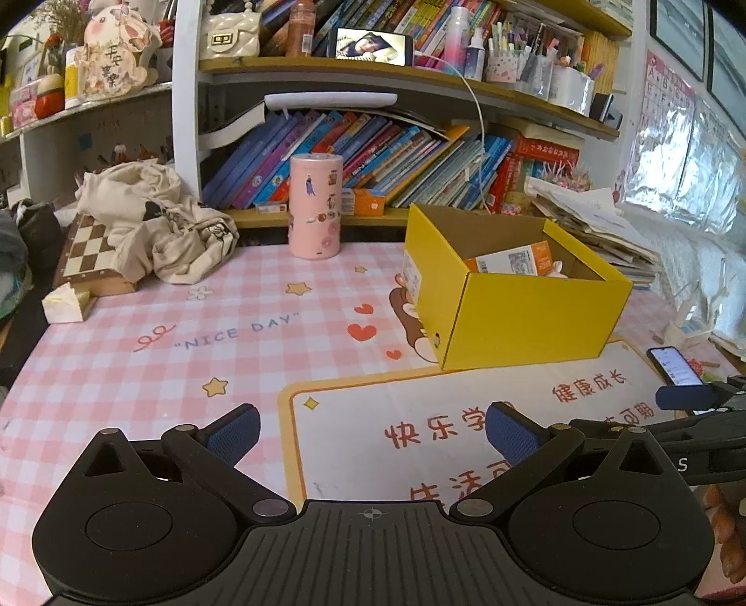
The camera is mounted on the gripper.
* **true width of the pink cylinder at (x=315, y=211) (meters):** 0.08
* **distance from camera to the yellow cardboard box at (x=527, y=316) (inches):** 13
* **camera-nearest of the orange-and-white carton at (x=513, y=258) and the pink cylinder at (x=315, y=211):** orange-and-white carton
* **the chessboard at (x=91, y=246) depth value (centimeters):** 40
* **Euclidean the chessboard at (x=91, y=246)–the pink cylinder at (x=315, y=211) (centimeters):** 37
